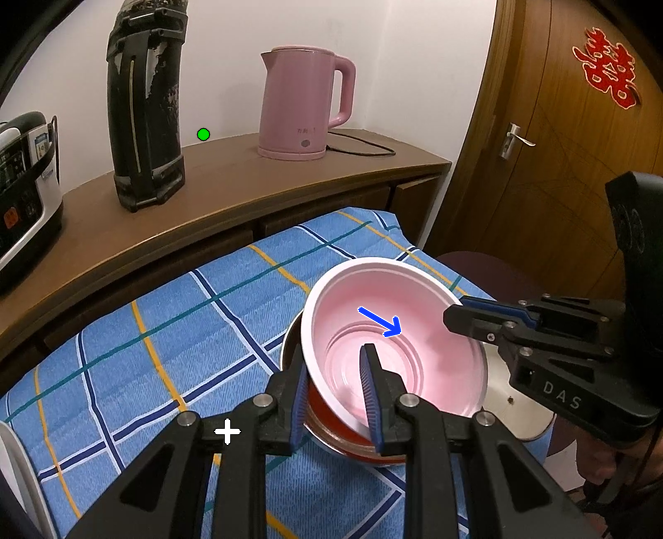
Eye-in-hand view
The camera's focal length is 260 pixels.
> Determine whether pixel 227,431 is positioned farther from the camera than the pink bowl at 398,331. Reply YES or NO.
NO.
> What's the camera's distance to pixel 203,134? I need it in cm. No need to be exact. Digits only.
50
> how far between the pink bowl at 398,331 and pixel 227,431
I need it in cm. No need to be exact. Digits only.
14
